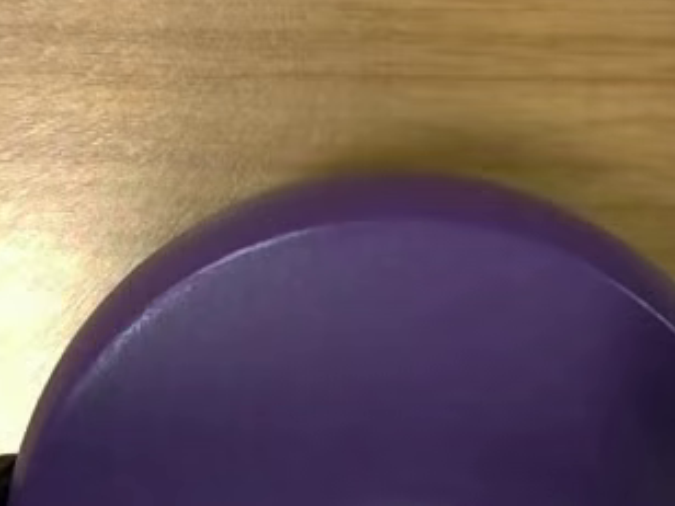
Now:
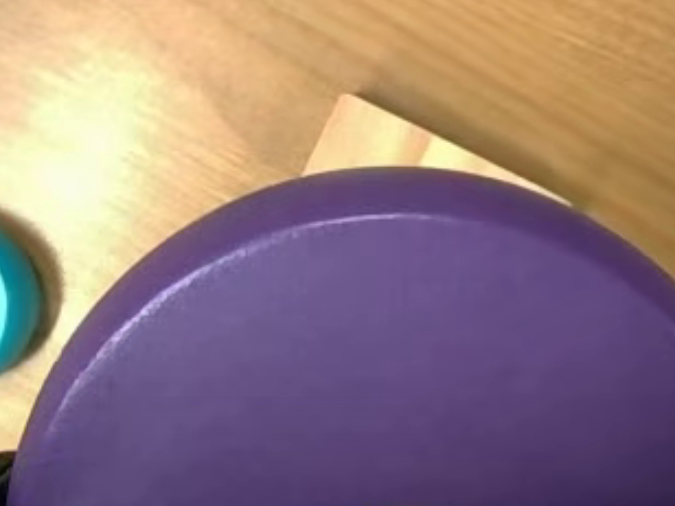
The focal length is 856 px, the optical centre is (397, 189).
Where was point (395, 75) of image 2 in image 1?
out of view
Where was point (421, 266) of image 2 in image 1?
moved
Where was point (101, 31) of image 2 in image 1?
out of view
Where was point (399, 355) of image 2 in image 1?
moved
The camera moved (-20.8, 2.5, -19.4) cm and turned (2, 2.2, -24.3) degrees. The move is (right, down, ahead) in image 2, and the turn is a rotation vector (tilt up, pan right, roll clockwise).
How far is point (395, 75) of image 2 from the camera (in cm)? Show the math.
Match in image 1: out of view, so can't triangulate
Estimated depth ≈ 28.9 cm
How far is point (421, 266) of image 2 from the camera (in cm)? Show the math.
Match in image 1: it moved, so can't triangulate
Estimated depth ≈ 7.2 cm
